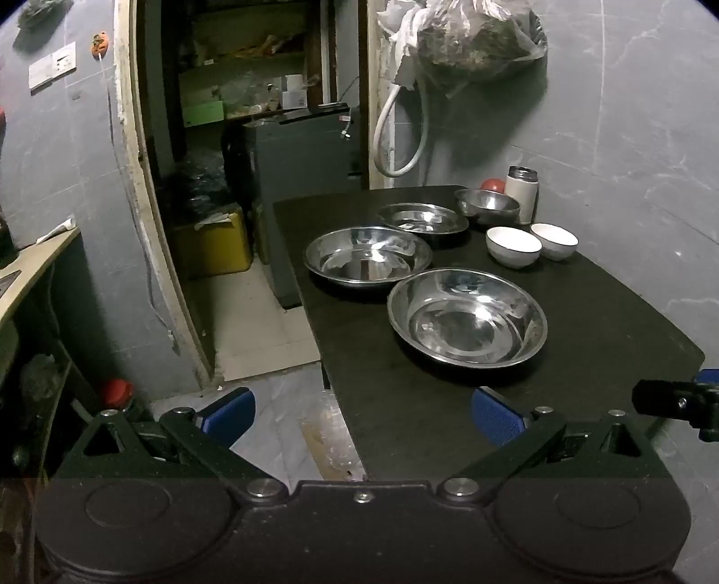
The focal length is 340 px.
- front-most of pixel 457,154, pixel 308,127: Pixel 457,154.
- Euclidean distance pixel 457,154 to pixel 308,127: 61.5 cm.
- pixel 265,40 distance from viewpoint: 145.1 cm.
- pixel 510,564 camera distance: 3.7 cm.
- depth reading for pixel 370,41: 75.8 cm.
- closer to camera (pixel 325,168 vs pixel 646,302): Pixel 646,302.
